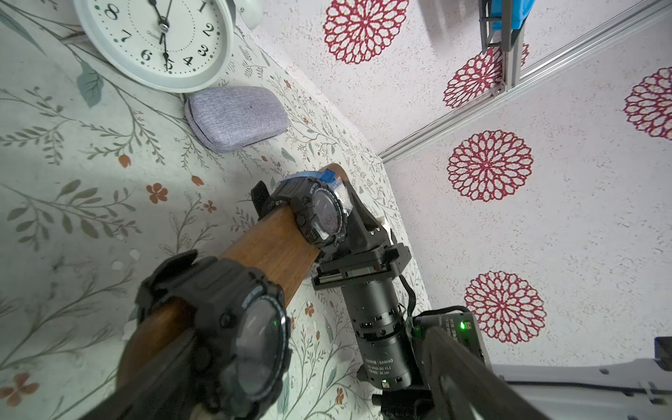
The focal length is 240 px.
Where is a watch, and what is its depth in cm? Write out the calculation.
Pixel: (306, 190)
Edge pixels: (278, 184), (346, 220)
Span in the image = √((346 − 278)² + (220 − 184)²) = 77 px
Real span ≈ 6.2 cm
Depth = focal length × real span / span in the image = 240 × 6.2 / 77 = 19.3 cm
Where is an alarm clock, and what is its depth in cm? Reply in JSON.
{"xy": [166, 41], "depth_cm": 18.4}
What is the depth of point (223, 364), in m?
0.078
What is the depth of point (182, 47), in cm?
19.0
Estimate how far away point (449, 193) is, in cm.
77.9
